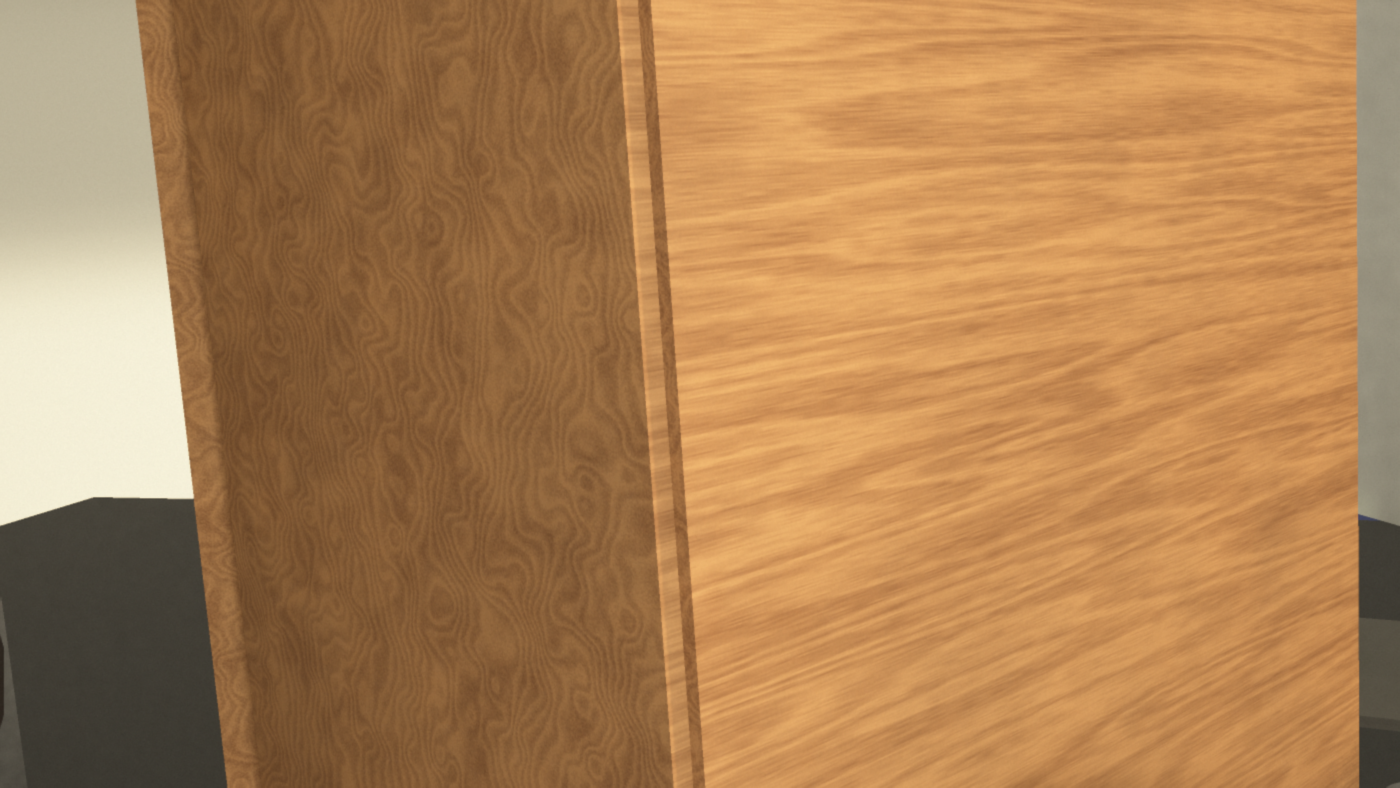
1. Which object lies further away from the lens, the surface at <1192, 93> or the surface at <519, 610>?
Farther: the surface at <1192, 93>
2. between the surface at <482, 686> and the surface at <247, 679> which is further from camera
It's the surface at <247, 679>.
3. Give the depth of the surface at <1147, 415> relative to the camera.
I'd estimate 0.386 meters.
